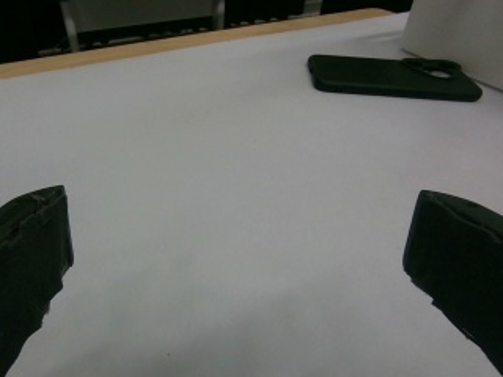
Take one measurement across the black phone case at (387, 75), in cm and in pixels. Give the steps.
Physical size ~ 16.6 cm
Edge pixels: (309, 70), (474, 82)
Apparent size = sqrt((474 - 309)**2 + (82 - 70)**2) = 165 px
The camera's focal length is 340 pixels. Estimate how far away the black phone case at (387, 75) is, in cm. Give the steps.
Depth = focal length * physical size / apparent size = 340 * 16.6 / 165 = 34.2 cm
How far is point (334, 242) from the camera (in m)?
0.199
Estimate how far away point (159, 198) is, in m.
0.222
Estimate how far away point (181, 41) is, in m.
0.493
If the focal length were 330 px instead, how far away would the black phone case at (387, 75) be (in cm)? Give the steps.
Depth = focal length * physical size / apparent size = 330 * 16.6 / 165 = 33.2 cm
